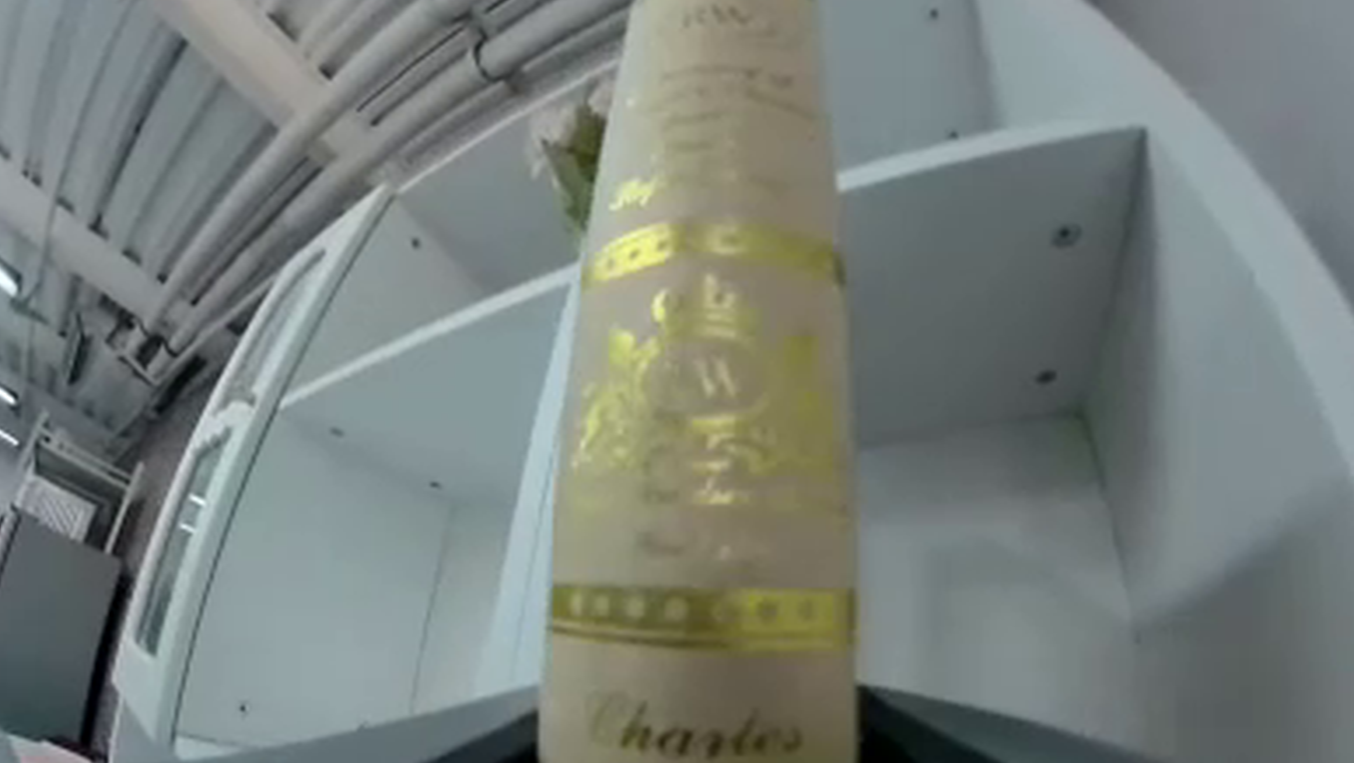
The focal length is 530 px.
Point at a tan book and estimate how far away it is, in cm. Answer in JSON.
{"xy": [694, 572], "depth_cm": 7.0}
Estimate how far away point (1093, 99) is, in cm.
23.6
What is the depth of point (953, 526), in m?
0.376
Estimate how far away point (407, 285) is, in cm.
61.6
